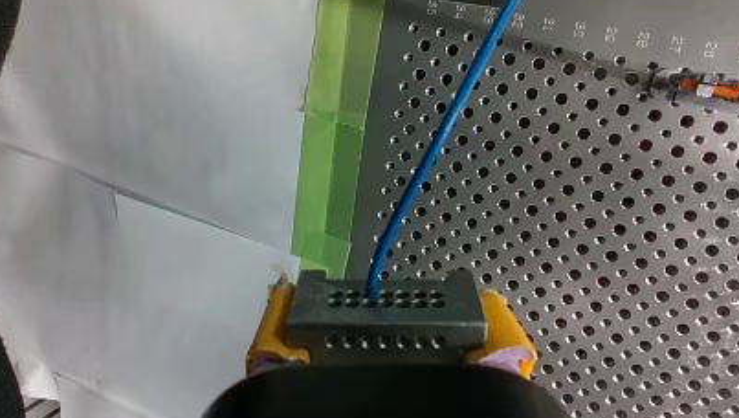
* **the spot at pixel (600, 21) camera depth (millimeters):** 361
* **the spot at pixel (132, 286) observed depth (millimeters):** 545
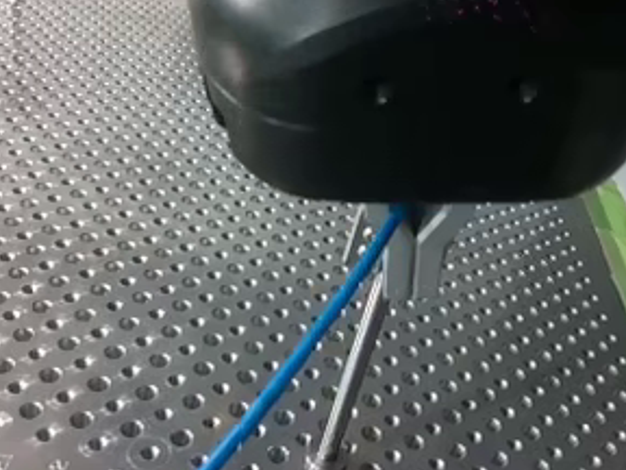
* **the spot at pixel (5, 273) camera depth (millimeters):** 336
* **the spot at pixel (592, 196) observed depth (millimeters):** 559
